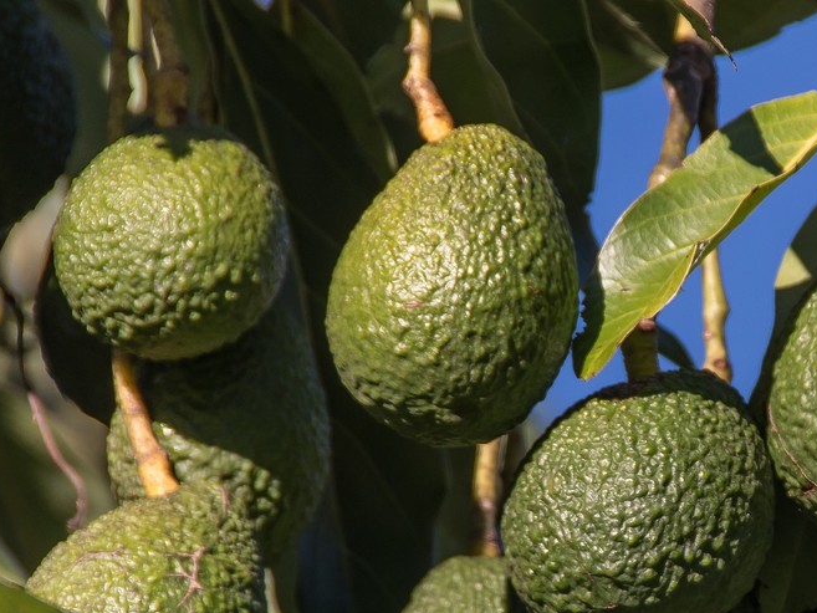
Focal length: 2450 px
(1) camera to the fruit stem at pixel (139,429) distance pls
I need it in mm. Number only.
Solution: 714
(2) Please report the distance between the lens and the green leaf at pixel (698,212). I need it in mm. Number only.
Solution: 706
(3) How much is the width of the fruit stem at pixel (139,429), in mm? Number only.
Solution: 8
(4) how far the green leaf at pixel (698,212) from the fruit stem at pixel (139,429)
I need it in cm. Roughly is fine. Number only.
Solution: 17
